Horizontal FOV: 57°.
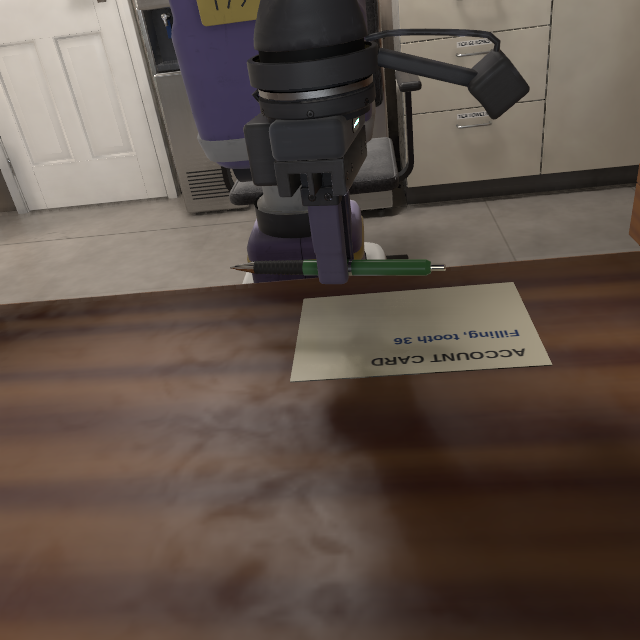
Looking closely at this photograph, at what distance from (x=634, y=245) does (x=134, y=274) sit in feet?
6.056

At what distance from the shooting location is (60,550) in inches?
10.46

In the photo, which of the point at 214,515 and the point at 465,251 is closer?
the point at 214,515

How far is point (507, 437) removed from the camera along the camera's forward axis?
0.956 feet

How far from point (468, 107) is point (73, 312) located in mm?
2198

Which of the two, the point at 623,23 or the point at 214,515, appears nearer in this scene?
the point at 214,515

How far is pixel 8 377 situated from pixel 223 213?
2514mm

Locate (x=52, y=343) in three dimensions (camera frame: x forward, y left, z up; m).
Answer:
(0.427, 0.192, -0.017)

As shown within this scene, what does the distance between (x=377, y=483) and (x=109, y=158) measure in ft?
10.265

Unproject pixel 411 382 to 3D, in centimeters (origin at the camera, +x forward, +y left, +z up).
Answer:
(33.8, -5.2, -3.6)

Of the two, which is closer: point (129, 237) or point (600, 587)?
point (600, 587)

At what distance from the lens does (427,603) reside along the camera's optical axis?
0.223m

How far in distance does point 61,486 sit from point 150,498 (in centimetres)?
5.1

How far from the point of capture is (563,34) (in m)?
2.192

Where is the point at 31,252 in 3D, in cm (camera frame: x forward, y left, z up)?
(270.5, 131.3, 30.7)

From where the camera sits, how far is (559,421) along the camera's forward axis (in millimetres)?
296

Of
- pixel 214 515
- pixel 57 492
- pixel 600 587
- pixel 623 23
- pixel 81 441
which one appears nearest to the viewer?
pixel 600 587

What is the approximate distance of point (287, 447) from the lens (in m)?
0.305

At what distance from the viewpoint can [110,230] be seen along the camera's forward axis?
9.274 feet

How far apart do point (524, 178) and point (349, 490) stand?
8.289 feet

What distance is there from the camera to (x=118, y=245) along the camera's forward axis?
8.682ft

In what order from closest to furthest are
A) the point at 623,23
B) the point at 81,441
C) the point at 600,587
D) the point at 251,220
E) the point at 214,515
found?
1. the point at 600,587
2. the point at 214,515
3. the point at 81,441
4. the point at 623,23
5. the point at 251,220

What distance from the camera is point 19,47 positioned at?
2.813 m
